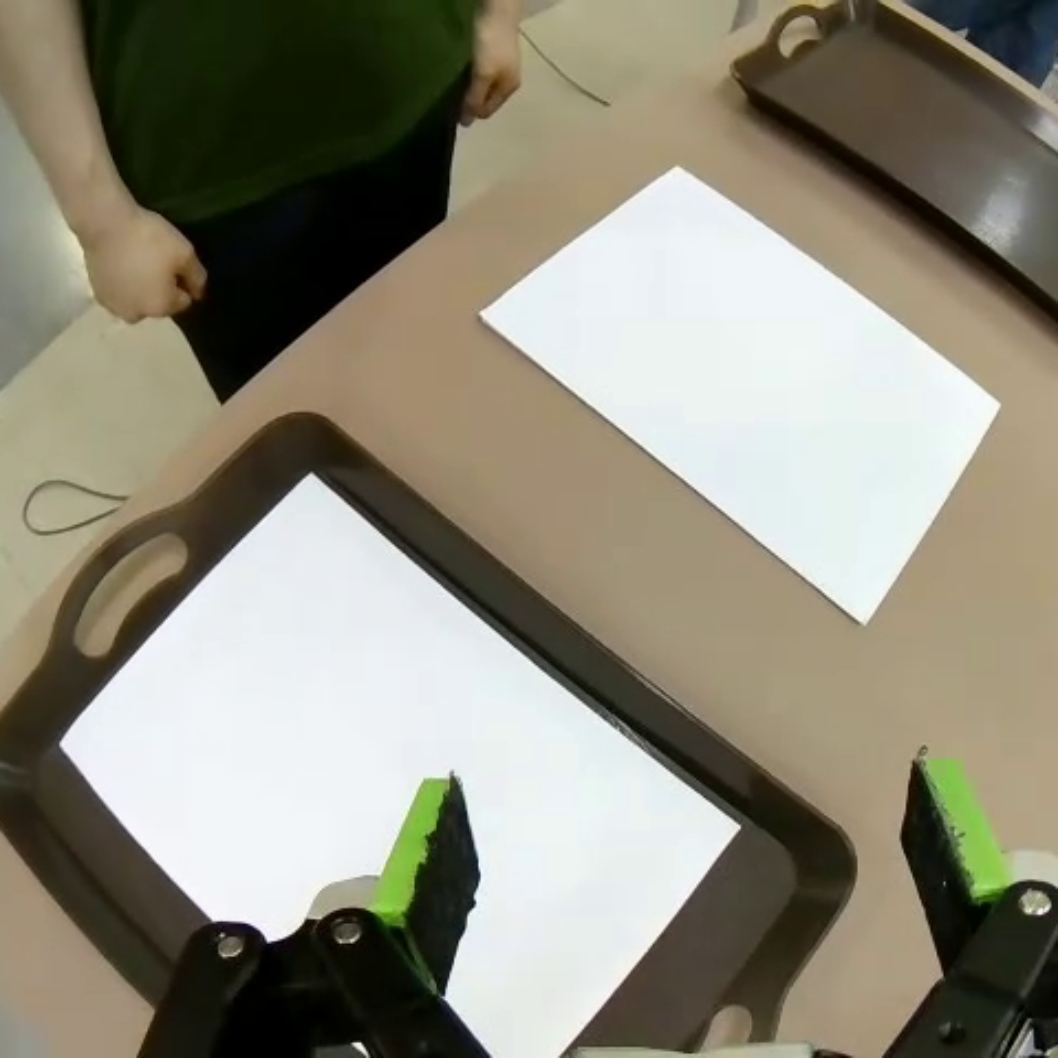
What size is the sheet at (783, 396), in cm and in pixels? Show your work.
Physical size ≈ 29.8 cm
Endpoints: (582, 235), (933, 516)
Size in the image = √((933 − 582)² + (516 − 235)²) = 450 px
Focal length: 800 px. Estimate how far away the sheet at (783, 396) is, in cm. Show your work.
Depth = focal length × physical size ÷ size in the image = 800 × 29.8 ÷ 450 = 53.0 cm
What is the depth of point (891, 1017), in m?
0.37
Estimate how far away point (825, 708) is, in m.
0.43
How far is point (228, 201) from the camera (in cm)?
49.9
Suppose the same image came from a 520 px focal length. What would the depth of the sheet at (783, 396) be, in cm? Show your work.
Depth = focal length × physical size ÷ size in the image = 520 × 29.8 ÷ 450 = 34.4 cm
